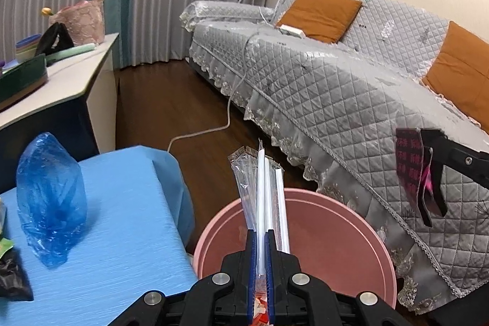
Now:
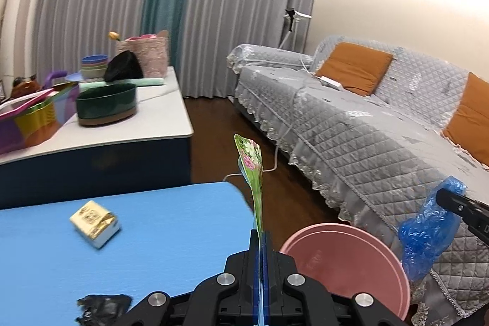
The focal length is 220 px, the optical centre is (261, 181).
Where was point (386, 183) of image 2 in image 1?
[358, 133]
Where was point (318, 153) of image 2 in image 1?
[274, 103]
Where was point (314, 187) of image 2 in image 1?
[273, 143]
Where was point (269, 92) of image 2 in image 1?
[221, 44]
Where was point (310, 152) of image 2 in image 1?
[267, 103]
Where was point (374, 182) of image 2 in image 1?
[342, 133]
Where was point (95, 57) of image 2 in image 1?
[29, 38]
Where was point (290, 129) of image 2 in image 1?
[243, 80]
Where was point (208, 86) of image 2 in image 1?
[163, 50]
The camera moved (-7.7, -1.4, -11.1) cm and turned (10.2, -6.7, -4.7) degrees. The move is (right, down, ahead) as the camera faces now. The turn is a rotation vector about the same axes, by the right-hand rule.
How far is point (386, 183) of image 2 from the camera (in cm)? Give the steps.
Same point in image 1: (358, 133)
Lens distortion: too large to triangulate
Depth: about 56.6 cm
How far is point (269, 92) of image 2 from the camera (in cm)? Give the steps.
Same point in image 1: (221, 44)
Lens distortion: too large to triangulate
Depth: about 114.2 cm
